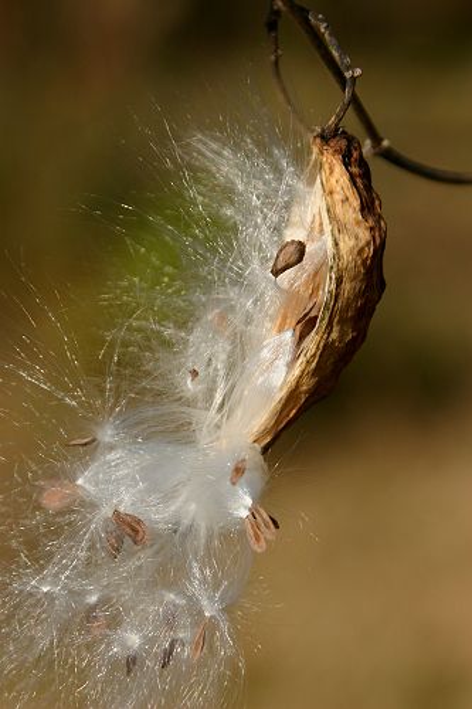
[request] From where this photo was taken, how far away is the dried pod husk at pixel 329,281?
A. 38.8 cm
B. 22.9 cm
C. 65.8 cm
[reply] A
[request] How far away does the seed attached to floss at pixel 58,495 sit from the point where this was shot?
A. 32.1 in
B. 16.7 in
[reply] B
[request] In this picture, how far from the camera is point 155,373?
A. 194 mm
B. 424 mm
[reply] B
